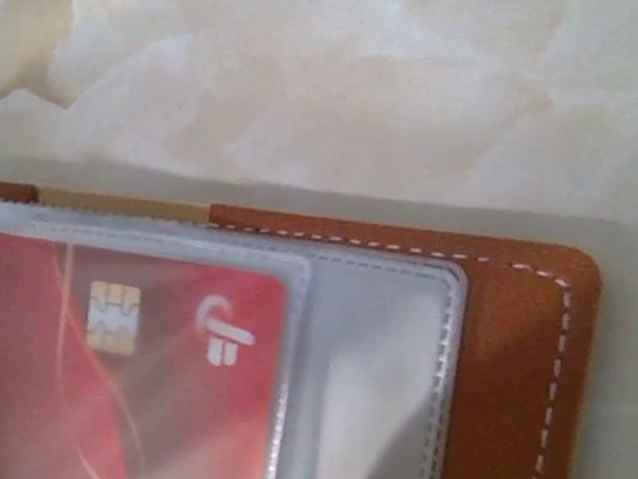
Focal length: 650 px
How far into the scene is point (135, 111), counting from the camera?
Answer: Approximately 4.9 inches.
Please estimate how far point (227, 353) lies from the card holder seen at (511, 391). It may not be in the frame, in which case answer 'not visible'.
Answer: Approximately 1.6 inches.
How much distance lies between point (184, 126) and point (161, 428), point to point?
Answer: Approximately 2.1 inches.
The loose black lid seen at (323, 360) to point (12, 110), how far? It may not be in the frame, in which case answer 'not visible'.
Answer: not visible
